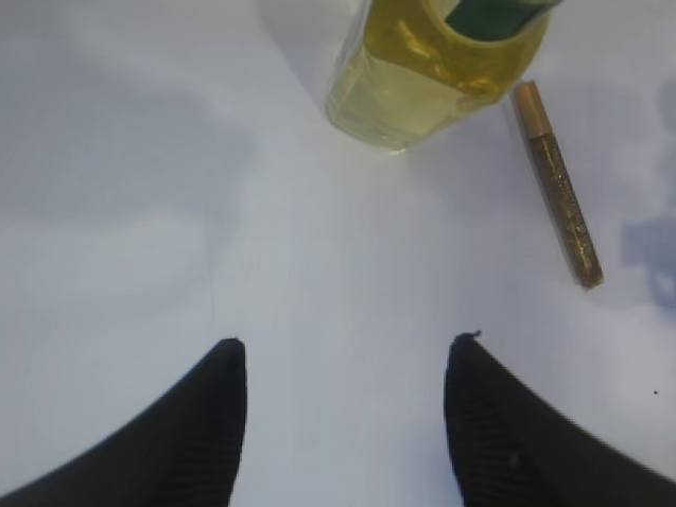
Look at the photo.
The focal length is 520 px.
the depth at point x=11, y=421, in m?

0.273

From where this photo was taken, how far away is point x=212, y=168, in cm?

28.4

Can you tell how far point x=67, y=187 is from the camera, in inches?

10.7

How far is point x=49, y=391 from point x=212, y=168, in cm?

14.4

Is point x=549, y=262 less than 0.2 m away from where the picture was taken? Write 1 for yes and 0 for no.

0

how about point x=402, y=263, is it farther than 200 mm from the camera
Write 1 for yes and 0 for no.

1

